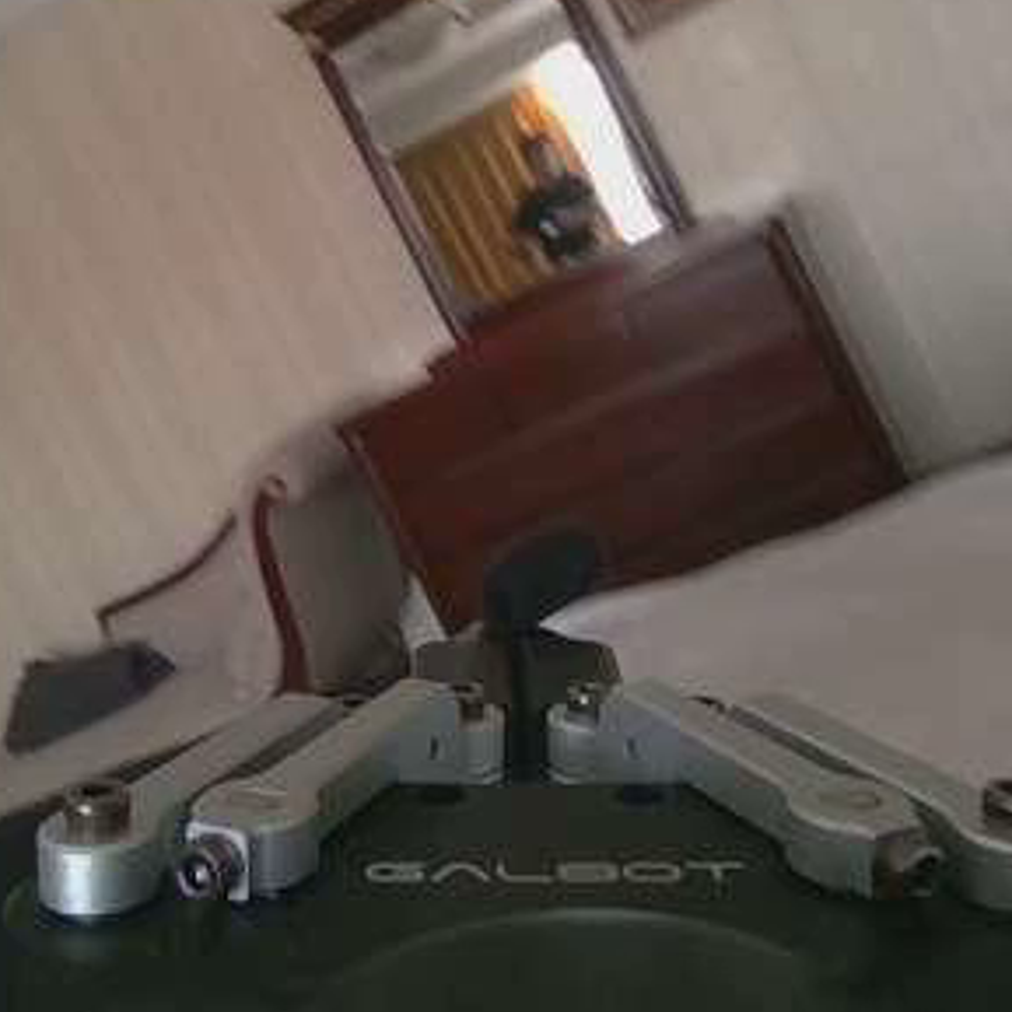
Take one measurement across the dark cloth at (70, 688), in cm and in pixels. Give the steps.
True span: about 44.8 cm
Edges: (7, 716), (158, 651)
Span in the image = sqrt((158 - 7)^2 + (716 - 651)^2) = 164 px
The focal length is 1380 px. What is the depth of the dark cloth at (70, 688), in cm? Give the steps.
Depth = focal length * true span / span in the image = 1380 * 44.8 / 164 = 377.0 cm
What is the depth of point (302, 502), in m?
3.202
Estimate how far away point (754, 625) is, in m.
1.356
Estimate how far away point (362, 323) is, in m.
3.770
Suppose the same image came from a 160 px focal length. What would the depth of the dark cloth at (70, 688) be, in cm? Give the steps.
Depth = focal length * true span / span in the image = 160 * 44.8 / 164 = 43.7 cm
